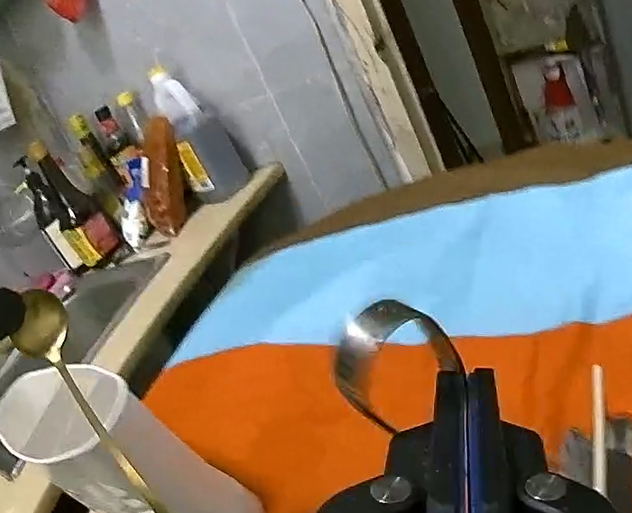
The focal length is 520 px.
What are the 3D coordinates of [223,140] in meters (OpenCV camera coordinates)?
(-0.160, -0.190, 0.845)

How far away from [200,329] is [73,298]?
525mm

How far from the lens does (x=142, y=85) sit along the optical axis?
0.907m

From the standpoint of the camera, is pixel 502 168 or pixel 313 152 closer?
pixel 502 168

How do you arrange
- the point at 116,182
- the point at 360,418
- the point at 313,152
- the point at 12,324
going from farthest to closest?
1. the point at 116,182
2. the point at 313,152
3. the point at 360,418
4. the point at 12,324

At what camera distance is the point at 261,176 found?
883 millimetres

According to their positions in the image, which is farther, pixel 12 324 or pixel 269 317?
pixel 269 317

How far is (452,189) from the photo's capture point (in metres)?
0.477

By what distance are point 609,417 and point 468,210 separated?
0.784 feet

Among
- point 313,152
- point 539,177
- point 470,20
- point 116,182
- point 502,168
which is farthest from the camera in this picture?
point 470,20

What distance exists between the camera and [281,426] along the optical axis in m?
0.366

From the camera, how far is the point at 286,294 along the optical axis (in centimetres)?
48.4

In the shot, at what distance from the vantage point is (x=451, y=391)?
104mm

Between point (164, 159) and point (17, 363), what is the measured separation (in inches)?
18.29

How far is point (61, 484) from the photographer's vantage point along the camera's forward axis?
279 millimetres

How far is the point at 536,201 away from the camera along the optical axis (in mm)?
398

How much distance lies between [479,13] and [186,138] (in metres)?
1.366

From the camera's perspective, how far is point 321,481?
1.021 ft

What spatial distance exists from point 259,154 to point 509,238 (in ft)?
1.961

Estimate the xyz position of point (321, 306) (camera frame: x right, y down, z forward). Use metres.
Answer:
(0.004, 0.043, 0.444)

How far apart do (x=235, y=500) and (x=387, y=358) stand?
0.490ft

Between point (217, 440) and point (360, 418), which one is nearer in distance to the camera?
point (360, 418)

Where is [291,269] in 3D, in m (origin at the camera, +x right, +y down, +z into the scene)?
(-0.025, 0.013, 0.521)
